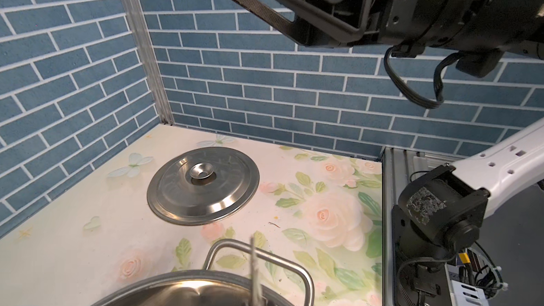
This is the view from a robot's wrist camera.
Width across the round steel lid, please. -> I'd say 253 millimeters.
